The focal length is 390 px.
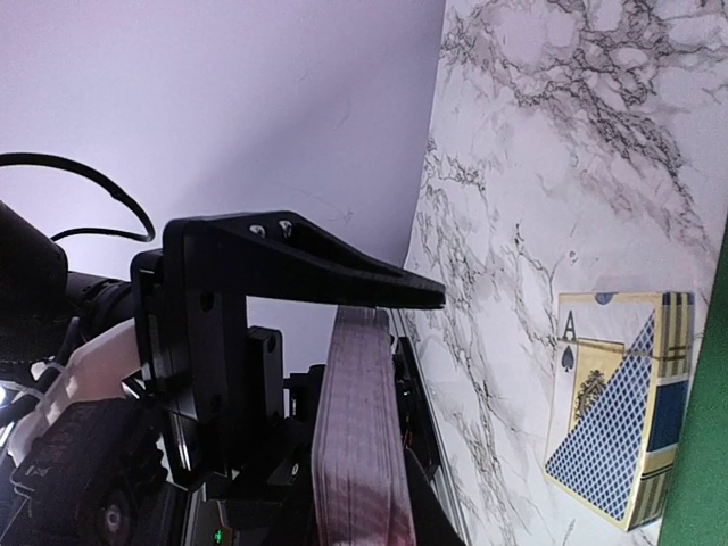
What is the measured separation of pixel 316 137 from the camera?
48.6cm

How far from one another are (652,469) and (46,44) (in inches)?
27.53

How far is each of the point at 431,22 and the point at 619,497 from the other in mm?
493

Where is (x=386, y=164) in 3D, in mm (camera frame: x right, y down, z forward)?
(41, -141, 511)

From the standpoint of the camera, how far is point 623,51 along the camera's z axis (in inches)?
5.23

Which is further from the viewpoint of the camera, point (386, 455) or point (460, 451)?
point (460, 451)

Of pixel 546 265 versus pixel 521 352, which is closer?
pixel 546 265

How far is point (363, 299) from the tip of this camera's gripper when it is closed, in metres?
0.050

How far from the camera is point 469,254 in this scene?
32.3 cm

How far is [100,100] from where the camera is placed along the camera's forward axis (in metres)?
0.419

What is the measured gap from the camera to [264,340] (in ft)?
0.464

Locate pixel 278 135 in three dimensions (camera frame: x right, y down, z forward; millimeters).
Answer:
(-100, -174, 482)

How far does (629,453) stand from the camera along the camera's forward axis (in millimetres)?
107

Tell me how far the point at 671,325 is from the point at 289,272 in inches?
5.08

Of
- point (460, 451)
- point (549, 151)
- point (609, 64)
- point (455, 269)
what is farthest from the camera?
point (455, 269)

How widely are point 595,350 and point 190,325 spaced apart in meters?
0.151

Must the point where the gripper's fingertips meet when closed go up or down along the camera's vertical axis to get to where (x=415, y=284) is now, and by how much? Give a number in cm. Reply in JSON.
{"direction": "up", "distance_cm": 4.7}

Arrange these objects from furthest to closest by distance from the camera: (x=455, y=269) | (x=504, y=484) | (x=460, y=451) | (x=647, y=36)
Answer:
(x=455, y=269) > (x=460, y=451) > (x=504, y=484) > (x=647, y=36)

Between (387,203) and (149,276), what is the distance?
448 millimetres

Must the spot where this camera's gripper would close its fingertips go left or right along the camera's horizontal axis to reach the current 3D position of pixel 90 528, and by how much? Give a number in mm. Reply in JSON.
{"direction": "left", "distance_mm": 60}

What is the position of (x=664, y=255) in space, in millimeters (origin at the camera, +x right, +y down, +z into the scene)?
(122, -6, 121)

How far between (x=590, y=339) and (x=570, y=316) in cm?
1.7

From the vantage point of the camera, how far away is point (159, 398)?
12.5 centimetres

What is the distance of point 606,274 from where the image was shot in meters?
0.156

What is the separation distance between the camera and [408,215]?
552 millimetres

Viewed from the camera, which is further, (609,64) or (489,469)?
(489,469)

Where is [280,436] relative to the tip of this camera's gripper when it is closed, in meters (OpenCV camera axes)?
(-0.032, 0.017, 0.057)
